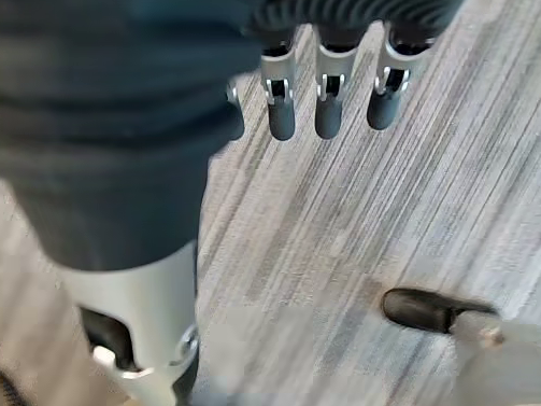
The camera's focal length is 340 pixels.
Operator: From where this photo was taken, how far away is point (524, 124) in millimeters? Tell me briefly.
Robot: Estimated at 551 mm.
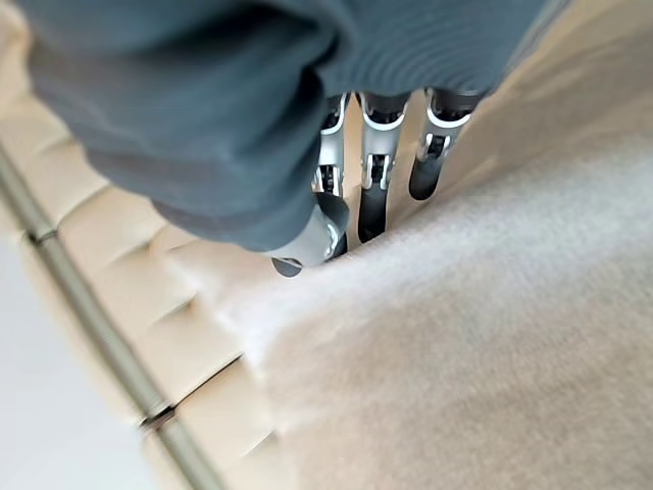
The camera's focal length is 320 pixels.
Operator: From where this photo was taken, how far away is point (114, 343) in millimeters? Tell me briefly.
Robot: Estimated at 813 mm.
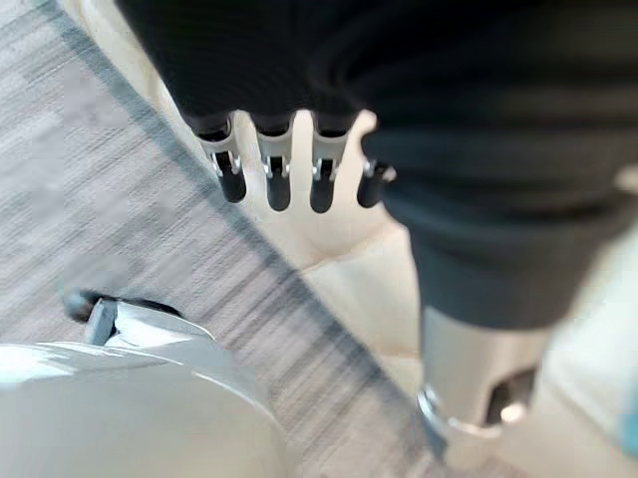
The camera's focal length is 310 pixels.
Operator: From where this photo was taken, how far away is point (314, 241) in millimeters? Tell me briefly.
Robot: Estimated at 404 mm.
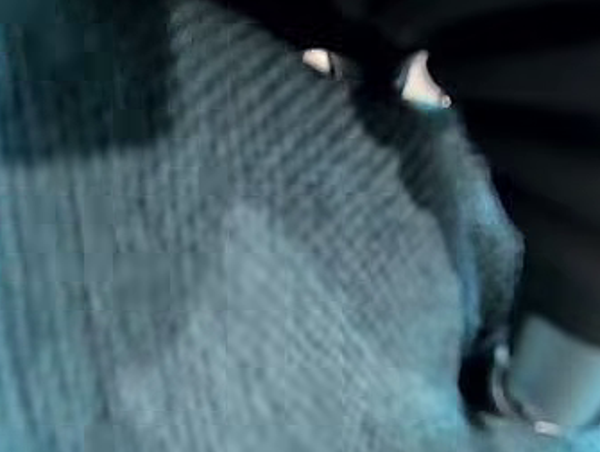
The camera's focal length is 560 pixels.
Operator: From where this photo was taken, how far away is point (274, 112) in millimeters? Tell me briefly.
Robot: Estimated at 90 mm.
